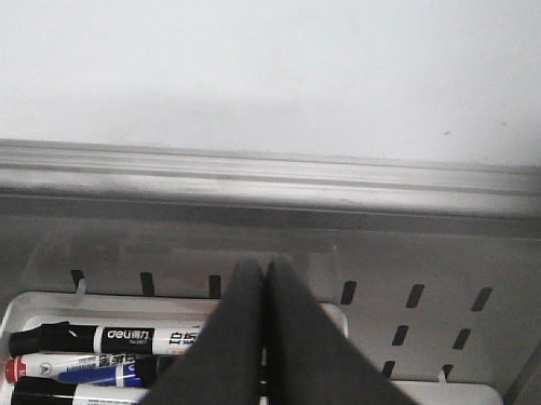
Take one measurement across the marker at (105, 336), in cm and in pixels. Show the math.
Real size ≈ 1.4 cm
Edge pixels: (105, 327), (105, 352)
Size in pixels = 352 - 327 = 25 px
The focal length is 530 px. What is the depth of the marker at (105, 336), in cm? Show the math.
Depth = focal length × real size / size in pixels = 530 × 1.4 / 25 = 29.7 cm
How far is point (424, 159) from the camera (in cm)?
20.1
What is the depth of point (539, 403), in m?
0.359
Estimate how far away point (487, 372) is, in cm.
35.2
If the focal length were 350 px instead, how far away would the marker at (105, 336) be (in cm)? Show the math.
Depth = focal length × real size / size in pixels = 350 × 1.4 / 25 = 19.6 cm
